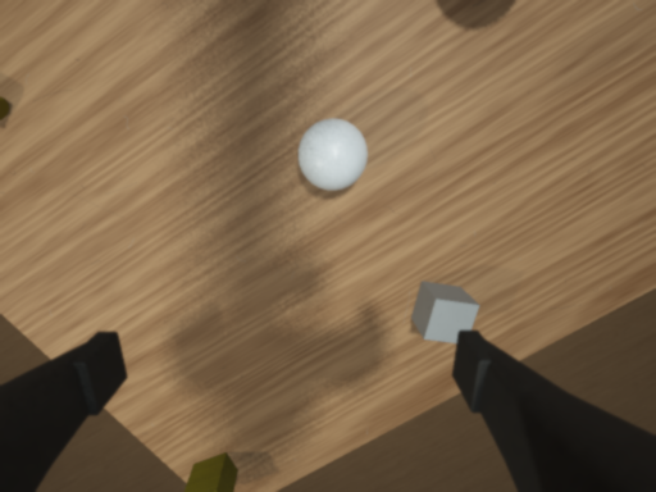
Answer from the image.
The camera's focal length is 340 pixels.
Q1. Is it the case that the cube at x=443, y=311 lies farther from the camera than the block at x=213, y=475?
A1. No

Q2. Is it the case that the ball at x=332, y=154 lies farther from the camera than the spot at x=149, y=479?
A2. No

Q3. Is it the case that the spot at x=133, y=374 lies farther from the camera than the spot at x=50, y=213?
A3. Yes

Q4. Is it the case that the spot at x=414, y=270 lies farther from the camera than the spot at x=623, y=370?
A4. No

